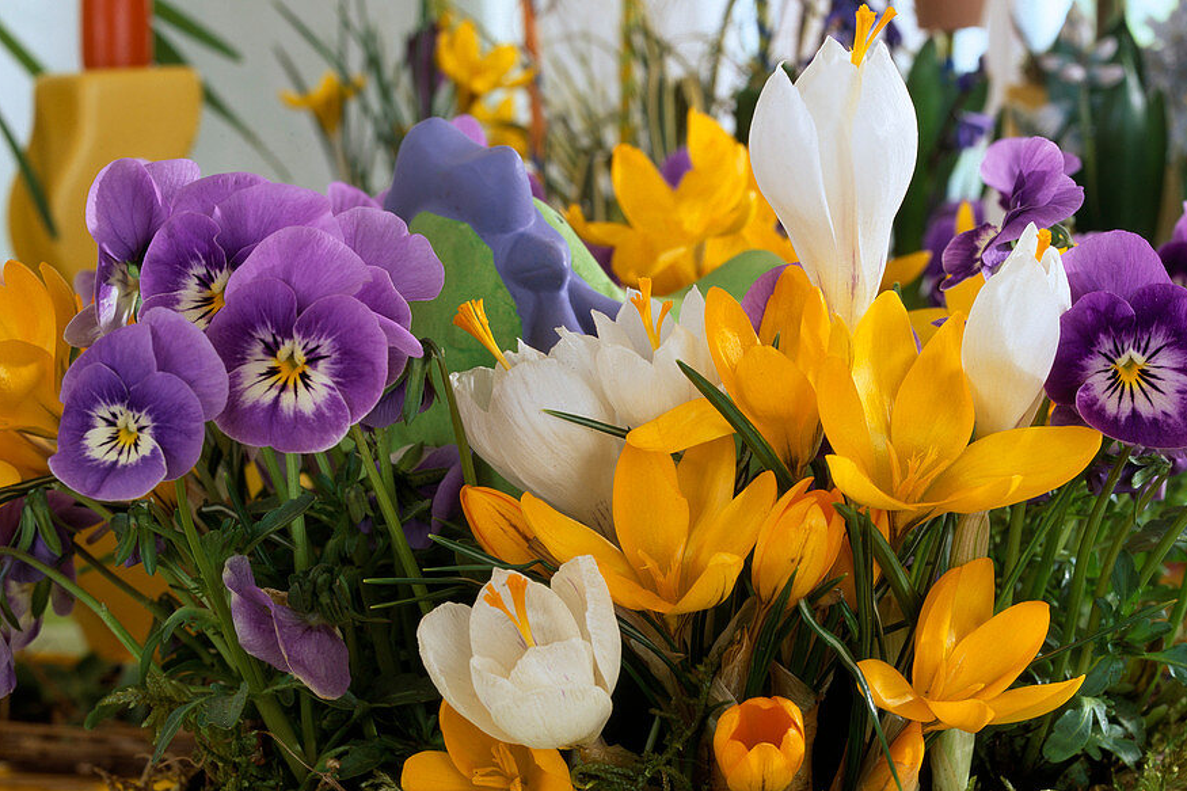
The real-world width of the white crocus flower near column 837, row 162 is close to 0.040 m.
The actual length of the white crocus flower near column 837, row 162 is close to 0.076 m.
